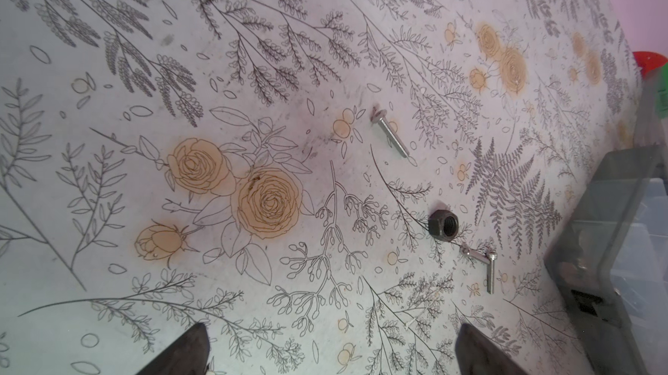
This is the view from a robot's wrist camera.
Suppose the black nut at pixel (443, 224) was the goal and the gripper had been traveling to the right as the camera sees it. Has it overshot or stopped short? stopped short
Suppose the image is rotated 180 degrees. Which of the silver screw at pixel (378, 119) or the black nut at pixel (443, 224) would end up nearer the top edge? the black nut
With y measured downward from the top of the image, whose center has the lower y number, the black nut at pixel (443, 224) or the silver screw at pixel (378, 119)? the silver screw
